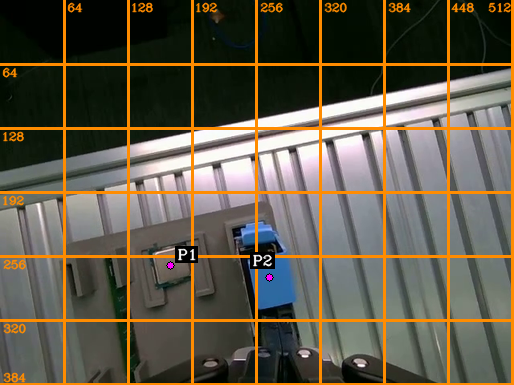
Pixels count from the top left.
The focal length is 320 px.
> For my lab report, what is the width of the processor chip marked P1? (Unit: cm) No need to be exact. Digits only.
3
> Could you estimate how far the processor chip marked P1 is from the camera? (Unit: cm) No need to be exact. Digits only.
29
